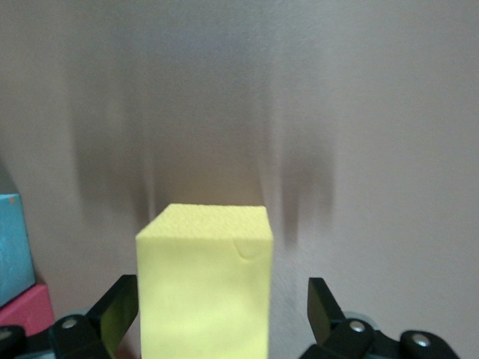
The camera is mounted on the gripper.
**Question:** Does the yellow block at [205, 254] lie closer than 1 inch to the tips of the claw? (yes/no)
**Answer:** No.

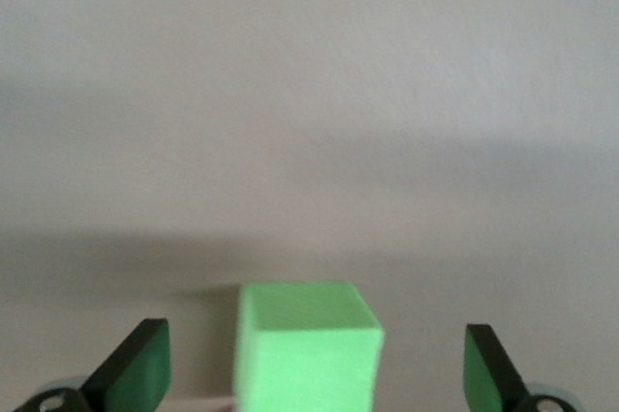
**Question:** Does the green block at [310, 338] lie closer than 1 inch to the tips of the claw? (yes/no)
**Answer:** No.

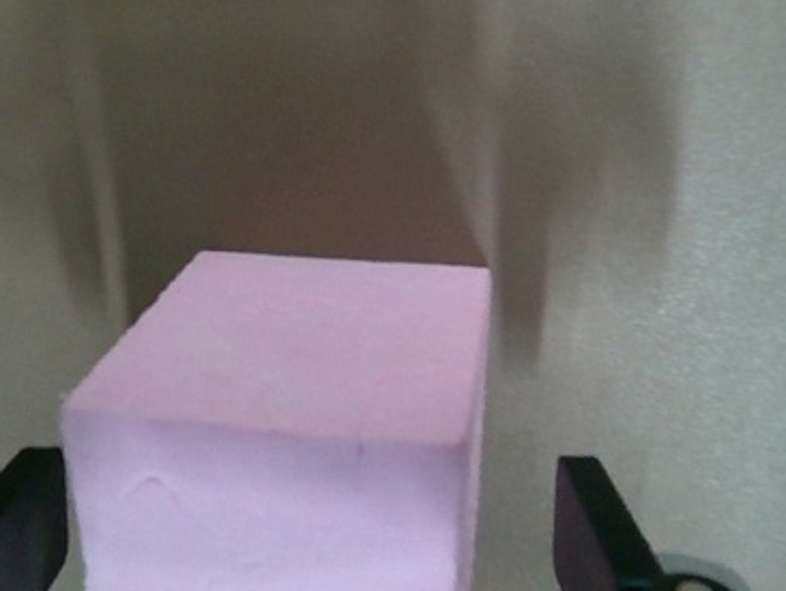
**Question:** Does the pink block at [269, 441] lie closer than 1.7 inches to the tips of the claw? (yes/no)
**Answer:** No.

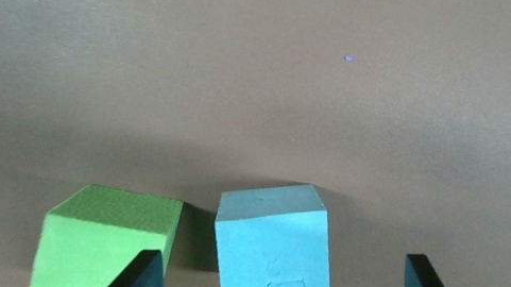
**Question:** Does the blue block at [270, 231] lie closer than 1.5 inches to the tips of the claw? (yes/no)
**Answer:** No.

